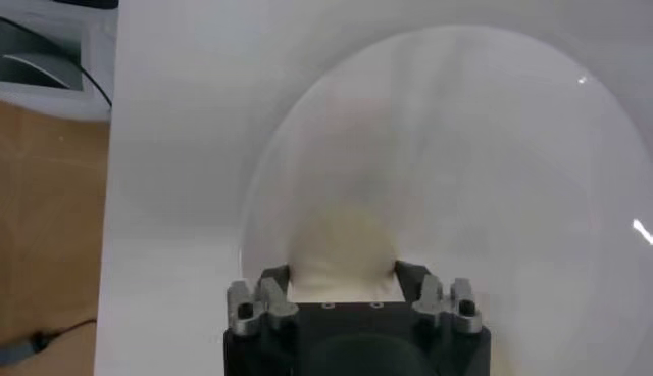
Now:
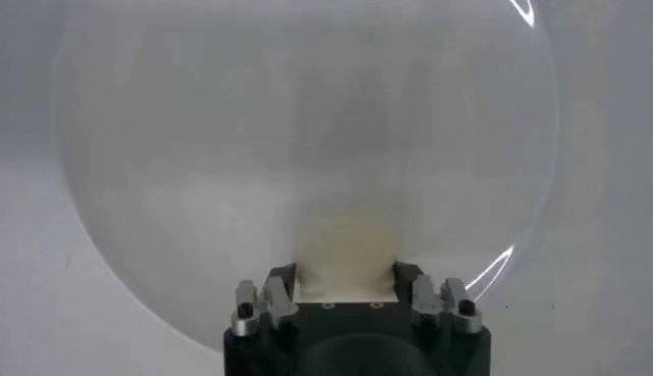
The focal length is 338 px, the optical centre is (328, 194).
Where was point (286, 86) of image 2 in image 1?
[425, 213]
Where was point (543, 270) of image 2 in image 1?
out of view
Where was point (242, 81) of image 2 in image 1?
[390, 206]
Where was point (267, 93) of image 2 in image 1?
[409, 218]
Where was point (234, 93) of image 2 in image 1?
[382, 215]
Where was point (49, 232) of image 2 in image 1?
[205, 314]
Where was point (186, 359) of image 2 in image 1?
out of view
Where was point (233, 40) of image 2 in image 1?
[388, 171]
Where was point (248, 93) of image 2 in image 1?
[393, 216]
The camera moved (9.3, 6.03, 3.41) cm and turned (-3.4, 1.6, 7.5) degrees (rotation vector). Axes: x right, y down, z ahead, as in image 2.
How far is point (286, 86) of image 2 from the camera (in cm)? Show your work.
Same point in image 1: (425, 213)
Lens distortion: small
Without the rotation = (425, 213) rotated by (3.4, -1.6, -7.5) degrees = (415, 181)
Shift in x = 415 - 286 = 129 px
Pixels from centre = 415 - 328 = 87 px
Depth = (focal length · move right - pixels from centre · move ahead) / shift = (338 · 9.3 - 87 · 3.41) / 129 = (3143.4 - 296.67) / 129 = 2846.73 / 129 = 22.1 cm
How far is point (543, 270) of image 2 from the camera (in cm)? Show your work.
Same point in image 1: out of view, so can't triangulate
Estimated depth ≈ 26.7 cm
